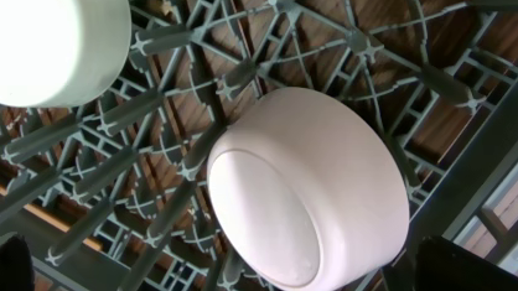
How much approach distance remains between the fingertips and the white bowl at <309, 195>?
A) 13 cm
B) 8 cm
B
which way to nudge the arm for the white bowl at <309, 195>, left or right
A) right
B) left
A
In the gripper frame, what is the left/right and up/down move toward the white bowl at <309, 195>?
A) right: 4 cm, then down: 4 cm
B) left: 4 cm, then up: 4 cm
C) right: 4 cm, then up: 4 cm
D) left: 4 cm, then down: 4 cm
A
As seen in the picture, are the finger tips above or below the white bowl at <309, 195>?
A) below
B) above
A
